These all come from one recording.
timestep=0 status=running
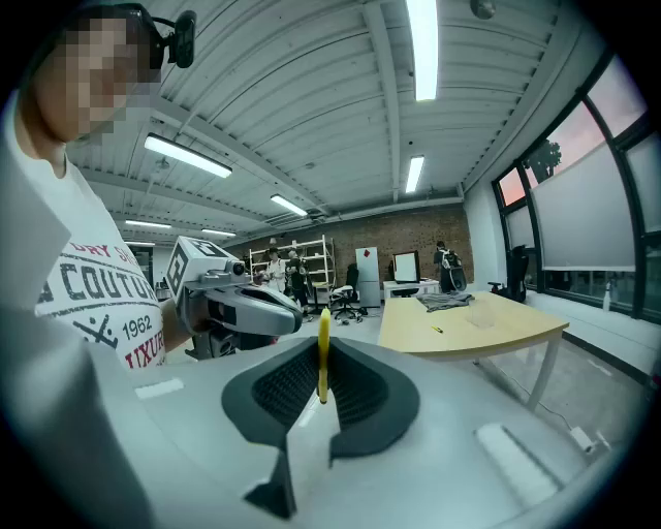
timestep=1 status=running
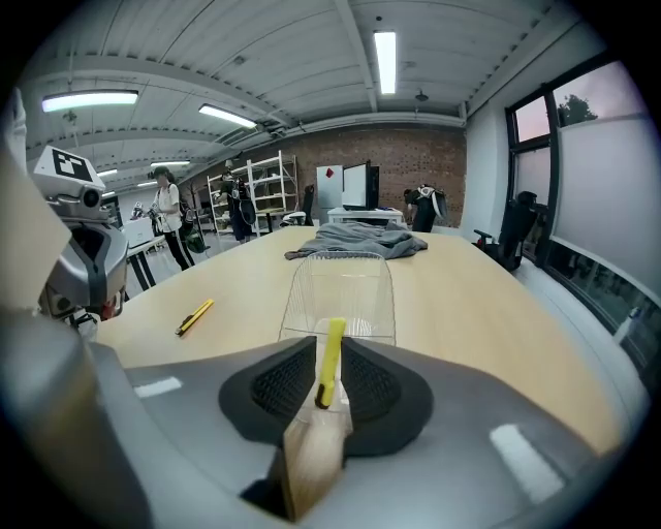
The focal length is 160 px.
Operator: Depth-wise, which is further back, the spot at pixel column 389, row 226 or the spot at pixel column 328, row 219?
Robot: spot at pixel column 328, row 219
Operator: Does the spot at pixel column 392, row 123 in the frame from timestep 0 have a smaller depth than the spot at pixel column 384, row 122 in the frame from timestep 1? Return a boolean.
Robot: true
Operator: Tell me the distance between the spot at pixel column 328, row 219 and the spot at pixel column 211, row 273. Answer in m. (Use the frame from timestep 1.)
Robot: 3.24
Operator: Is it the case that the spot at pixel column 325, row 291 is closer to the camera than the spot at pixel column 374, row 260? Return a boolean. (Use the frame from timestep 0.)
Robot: false
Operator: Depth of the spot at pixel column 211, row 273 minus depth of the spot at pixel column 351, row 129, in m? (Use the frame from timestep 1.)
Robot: -2.55
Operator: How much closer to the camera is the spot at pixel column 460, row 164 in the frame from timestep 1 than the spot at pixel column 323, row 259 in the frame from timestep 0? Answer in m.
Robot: 2.63
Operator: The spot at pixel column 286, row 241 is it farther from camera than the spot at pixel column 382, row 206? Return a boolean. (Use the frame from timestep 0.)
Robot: true
